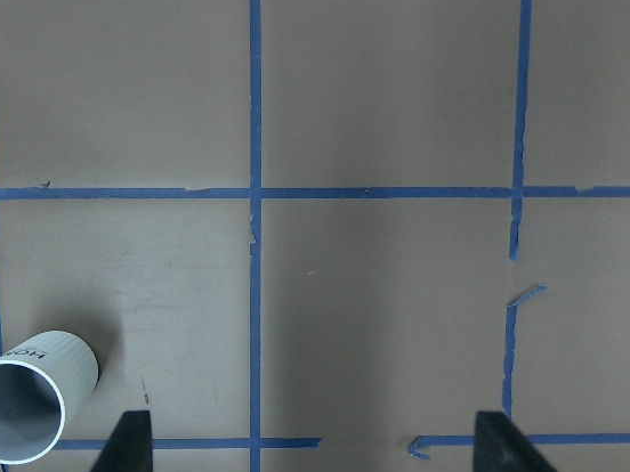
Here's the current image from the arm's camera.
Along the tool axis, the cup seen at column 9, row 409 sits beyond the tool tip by 27.5 cm.
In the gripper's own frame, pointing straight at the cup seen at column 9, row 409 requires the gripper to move down.
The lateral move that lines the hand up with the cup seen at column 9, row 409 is 23.4 cm left.
